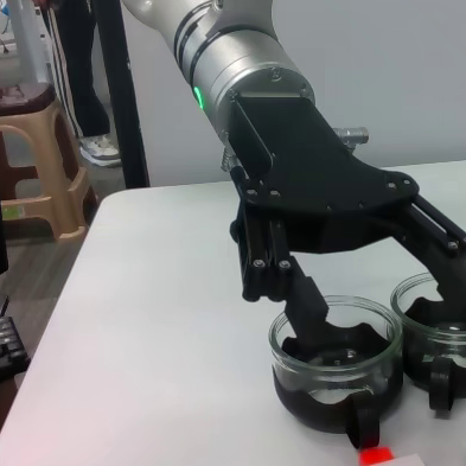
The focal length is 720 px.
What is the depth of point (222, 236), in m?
0.638
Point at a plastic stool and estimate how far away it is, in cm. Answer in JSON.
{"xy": [25, 110], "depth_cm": 231.9}
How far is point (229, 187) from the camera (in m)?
0.743
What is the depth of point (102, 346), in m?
0.490
